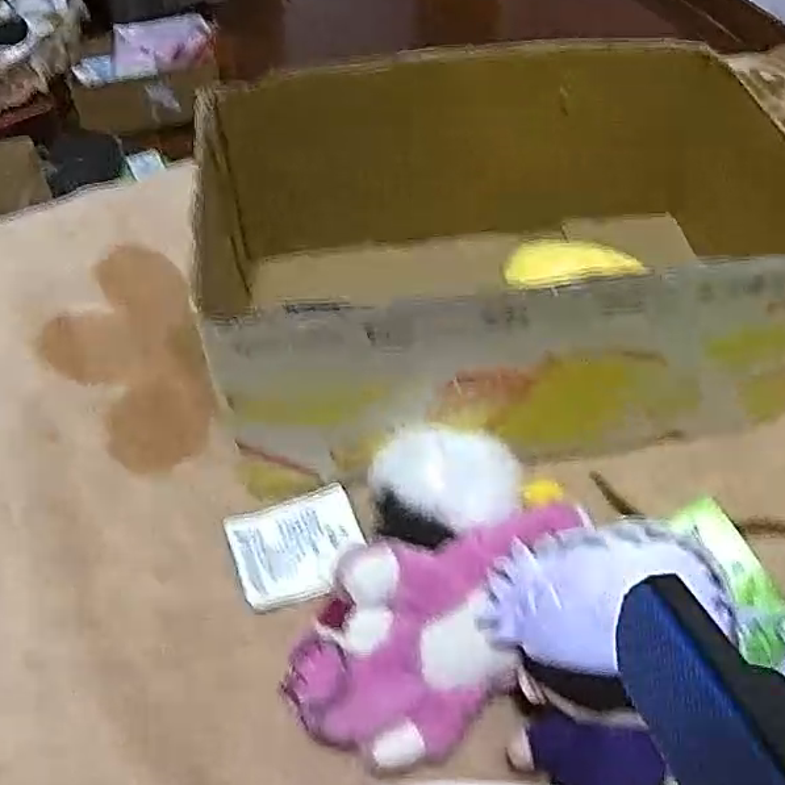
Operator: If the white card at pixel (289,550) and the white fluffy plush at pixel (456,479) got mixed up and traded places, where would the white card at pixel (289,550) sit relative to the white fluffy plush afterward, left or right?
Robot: right
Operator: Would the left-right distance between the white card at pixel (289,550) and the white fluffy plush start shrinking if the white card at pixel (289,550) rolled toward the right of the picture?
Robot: yes
